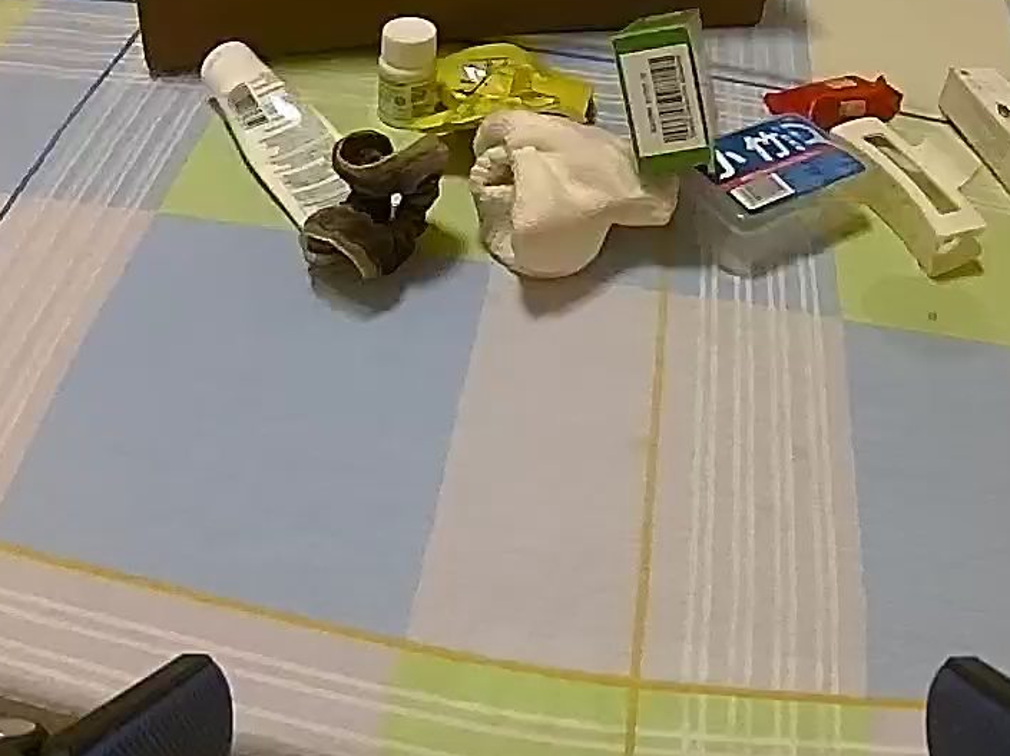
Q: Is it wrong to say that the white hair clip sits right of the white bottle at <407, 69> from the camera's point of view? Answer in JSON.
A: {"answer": "no"}
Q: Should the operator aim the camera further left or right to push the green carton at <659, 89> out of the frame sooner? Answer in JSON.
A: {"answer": "left"}
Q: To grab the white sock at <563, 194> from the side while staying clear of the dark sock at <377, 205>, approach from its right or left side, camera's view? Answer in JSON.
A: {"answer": "right"}
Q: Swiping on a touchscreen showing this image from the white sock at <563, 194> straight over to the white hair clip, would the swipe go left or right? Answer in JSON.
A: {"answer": "right"}
